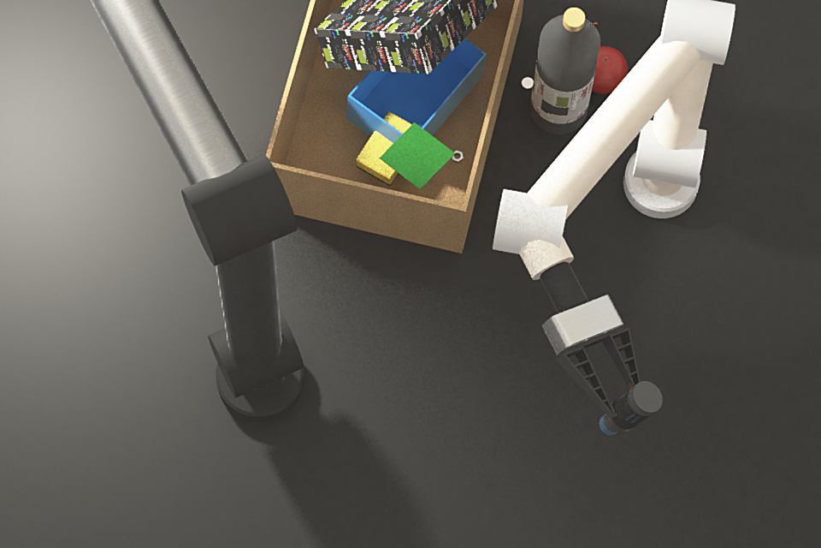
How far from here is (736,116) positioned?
3.59 metres

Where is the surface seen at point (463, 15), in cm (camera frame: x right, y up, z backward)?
(7.6, 37.4, -339.4)

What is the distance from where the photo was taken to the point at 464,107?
3.59 m

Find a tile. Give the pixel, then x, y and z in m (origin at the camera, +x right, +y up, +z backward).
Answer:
(416, 156), at (0.009, 0.173, -3.437)

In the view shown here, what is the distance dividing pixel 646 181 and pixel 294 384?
608 mm

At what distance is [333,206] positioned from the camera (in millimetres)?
3456

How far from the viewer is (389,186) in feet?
11.62

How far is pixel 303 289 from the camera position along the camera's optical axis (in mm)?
3485

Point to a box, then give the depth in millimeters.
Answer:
(398, 32), 3324 millimeters

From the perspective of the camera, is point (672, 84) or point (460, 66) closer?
point (672, 84)

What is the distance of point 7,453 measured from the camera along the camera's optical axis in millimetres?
3392

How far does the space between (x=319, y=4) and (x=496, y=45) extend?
29.5cm

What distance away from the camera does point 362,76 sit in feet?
11.82

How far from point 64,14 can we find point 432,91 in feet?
1.93

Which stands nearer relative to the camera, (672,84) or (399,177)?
(672,84)

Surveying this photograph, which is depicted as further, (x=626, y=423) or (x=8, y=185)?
(x=8, y=185)

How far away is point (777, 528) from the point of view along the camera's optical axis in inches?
132.57

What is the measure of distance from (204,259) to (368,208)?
266 mm

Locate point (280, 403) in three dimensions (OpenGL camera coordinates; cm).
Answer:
(-18.9, -18.8, -338.7)
